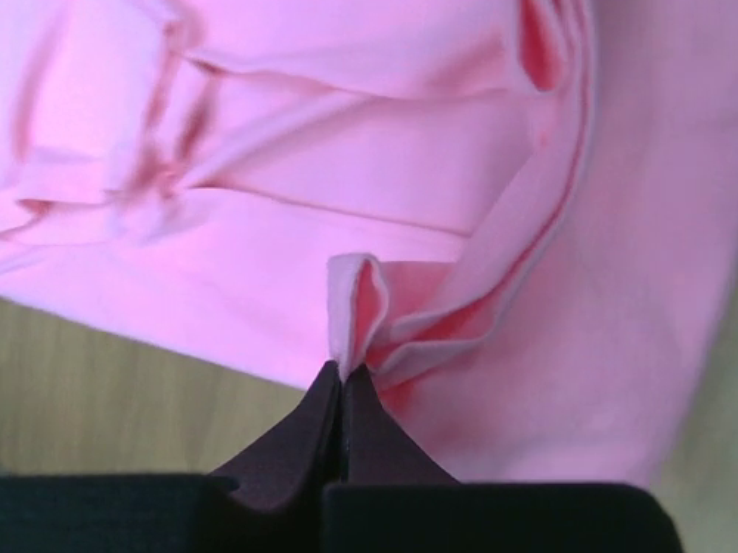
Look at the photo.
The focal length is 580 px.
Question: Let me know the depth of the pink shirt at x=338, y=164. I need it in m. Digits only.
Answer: 0.25

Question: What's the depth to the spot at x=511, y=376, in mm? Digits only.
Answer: 201

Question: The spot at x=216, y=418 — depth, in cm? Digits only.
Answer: 30

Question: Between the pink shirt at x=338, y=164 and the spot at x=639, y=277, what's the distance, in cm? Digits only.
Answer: 13

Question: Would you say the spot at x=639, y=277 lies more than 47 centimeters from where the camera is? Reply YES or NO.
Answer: NO.

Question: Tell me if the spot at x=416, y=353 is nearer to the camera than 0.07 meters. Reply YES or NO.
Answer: NO.

